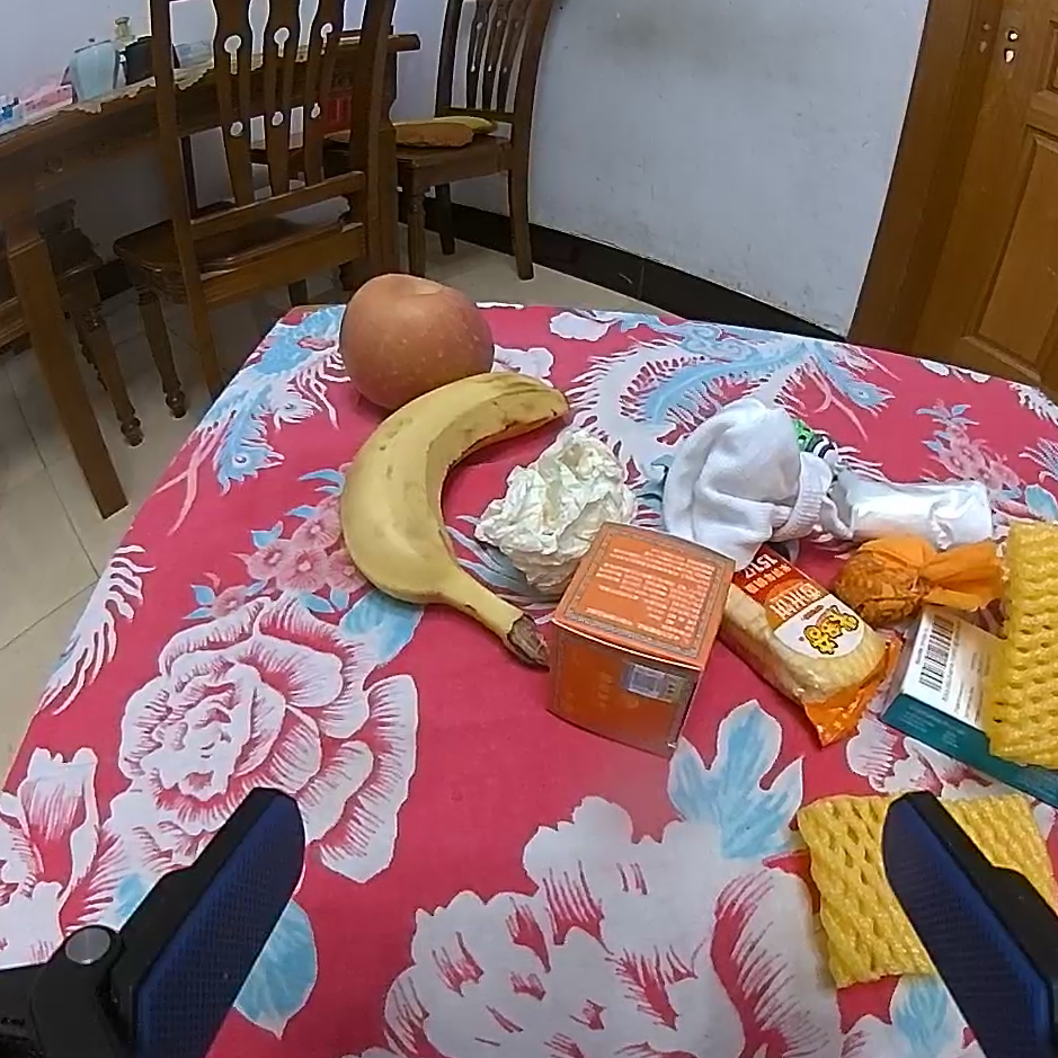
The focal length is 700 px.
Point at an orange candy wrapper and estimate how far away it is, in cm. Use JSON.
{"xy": [915, 571], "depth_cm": 25.0}
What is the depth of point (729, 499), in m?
0.231
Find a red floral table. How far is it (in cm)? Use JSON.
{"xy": [265, 705], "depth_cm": 21.0}
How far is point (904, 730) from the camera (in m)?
0.224
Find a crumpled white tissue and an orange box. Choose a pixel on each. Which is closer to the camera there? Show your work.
Crumpled white tissue: pixel (554, 507), depth ≈ 23.1 cm
Orange box: pixel (637, 636), depth ≈ 18.8 cm
Compare the depths: 18.8 < 23.1
Closer: orange box
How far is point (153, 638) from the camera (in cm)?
22.3
